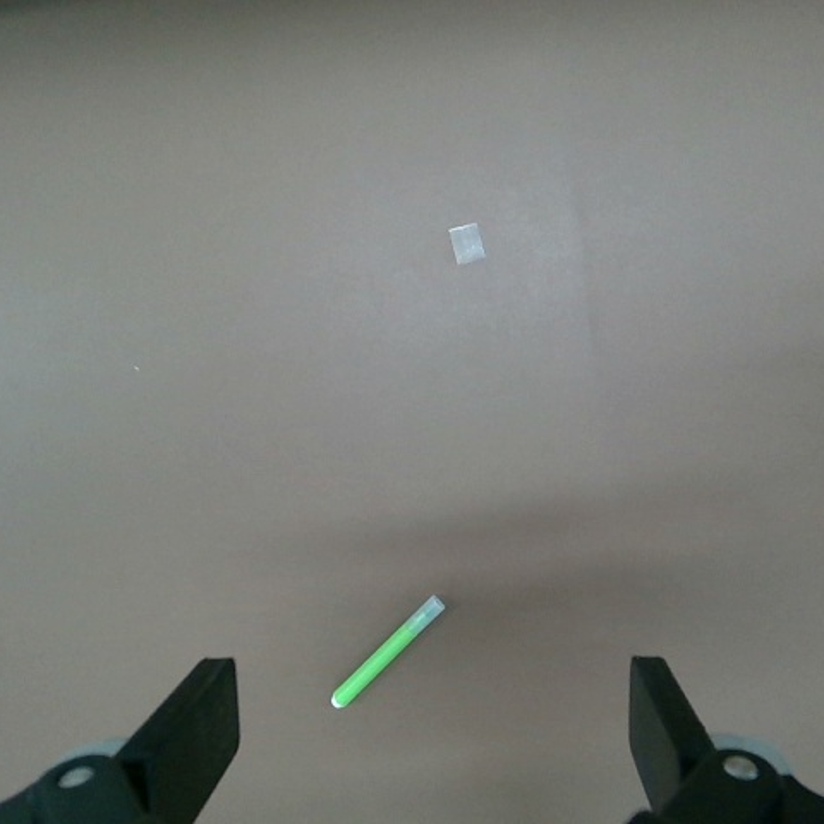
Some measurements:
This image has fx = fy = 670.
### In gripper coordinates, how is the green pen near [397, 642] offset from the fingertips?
2.3 in to the left, 6.5 in down, 15.4 in forward

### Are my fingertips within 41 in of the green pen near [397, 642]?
yes

